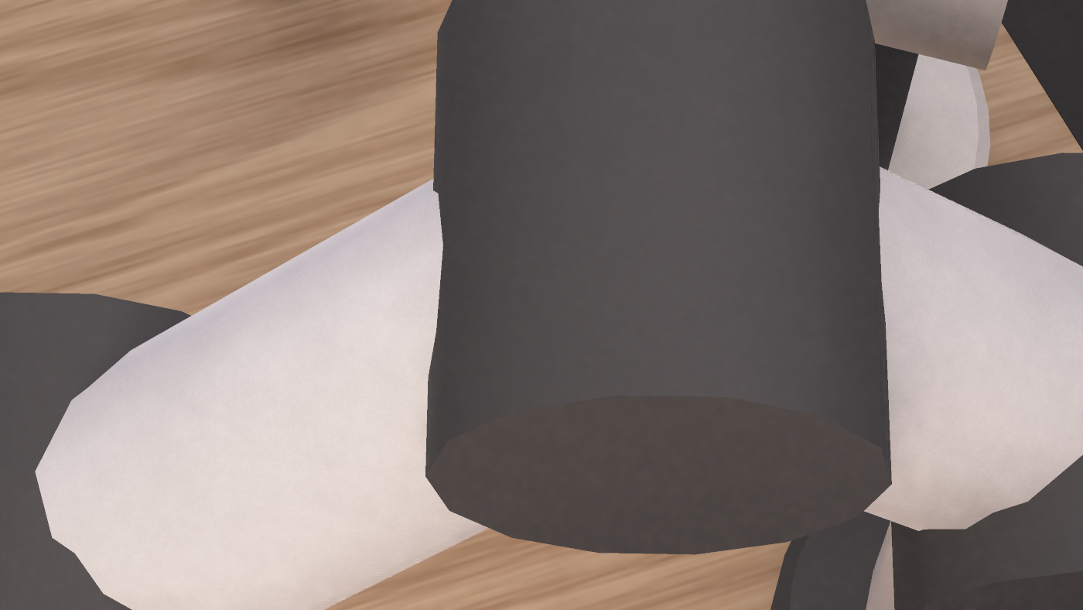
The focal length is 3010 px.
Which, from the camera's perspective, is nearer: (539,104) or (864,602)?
(539,104)

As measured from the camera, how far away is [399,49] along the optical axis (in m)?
0.929

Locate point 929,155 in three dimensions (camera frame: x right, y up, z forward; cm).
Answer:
(11.3, 4.4, 87.7)

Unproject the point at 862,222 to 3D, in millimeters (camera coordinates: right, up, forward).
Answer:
(62, 16, 577)

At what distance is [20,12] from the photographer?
3.060 ft

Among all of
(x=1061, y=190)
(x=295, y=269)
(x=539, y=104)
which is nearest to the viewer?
(x=539, y=104)

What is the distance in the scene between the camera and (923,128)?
0.881 metres

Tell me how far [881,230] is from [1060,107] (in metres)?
0.342

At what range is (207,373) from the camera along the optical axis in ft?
2.017

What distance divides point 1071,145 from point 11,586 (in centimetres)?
41.3

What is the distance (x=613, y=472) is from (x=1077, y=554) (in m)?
0.114

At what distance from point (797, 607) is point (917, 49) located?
0.173 meters

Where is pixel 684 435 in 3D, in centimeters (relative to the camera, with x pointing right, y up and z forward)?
(2.6, -2.4, 55.7)

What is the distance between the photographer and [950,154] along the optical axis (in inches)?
34.55

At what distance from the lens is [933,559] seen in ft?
2.135

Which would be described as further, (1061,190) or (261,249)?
(261,249)

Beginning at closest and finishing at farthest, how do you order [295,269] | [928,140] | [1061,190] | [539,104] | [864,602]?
[539,104] → [295,269] → [1061,190] → [864,602] → [928,140]

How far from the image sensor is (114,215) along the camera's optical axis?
906 millimetres

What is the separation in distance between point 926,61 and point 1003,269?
277mm

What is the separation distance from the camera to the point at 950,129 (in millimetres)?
881

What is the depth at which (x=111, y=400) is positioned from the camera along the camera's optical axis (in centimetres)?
63.3

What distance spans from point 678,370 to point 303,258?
11.2 centimetres
